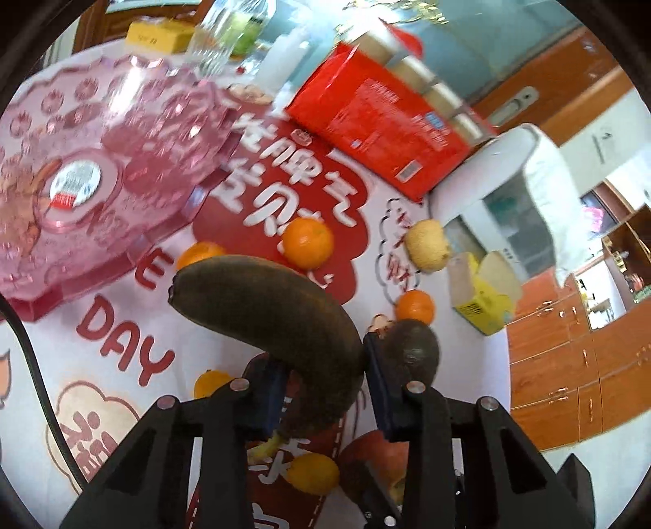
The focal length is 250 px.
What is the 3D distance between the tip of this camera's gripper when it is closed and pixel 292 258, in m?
0.09

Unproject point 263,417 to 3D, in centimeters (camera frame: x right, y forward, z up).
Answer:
(-1.9, 7.0, -4.5)

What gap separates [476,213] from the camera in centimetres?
33.8

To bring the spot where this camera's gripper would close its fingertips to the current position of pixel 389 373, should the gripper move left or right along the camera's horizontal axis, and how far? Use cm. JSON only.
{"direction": "right", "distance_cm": 2.5}

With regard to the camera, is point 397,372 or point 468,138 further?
point 468,138

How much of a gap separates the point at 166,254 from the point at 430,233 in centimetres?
29.4

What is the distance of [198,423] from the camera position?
0.06 meters

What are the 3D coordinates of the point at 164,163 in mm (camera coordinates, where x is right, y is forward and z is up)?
(-127, 155, 90)

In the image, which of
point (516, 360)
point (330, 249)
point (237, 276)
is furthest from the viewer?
point (516, 360)

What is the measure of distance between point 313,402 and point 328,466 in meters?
0.06

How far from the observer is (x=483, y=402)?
0.07 m

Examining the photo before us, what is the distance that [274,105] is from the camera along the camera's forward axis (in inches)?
13.00

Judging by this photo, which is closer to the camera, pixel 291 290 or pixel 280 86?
pixel 291 290

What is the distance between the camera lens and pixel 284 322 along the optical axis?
0.09 meters

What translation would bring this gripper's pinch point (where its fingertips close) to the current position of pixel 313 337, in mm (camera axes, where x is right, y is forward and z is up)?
(-4, -37, 11)

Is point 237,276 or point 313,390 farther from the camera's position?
point 313,390

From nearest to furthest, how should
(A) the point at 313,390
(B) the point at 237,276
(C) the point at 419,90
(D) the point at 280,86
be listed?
(B) the point at 237,276 < (A) the point at 313,390 < (C) the point at 419,90 < (D) the point at 280,86

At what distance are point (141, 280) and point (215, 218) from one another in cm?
8.3

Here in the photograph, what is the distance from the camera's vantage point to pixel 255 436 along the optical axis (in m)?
0.07

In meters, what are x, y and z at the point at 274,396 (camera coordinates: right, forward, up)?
(-0.018, 0.080, -0.043)

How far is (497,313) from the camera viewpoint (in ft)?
1.12

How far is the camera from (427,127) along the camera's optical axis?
30.6 cm

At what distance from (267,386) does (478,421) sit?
75 mm

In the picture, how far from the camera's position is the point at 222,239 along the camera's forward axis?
190 mm

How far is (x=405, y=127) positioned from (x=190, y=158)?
304 mm

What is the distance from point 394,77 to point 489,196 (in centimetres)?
22.7

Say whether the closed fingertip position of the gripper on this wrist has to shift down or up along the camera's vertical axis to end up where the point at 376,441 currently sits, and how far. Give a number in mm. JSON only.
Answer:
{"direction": "down", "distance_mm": 70}
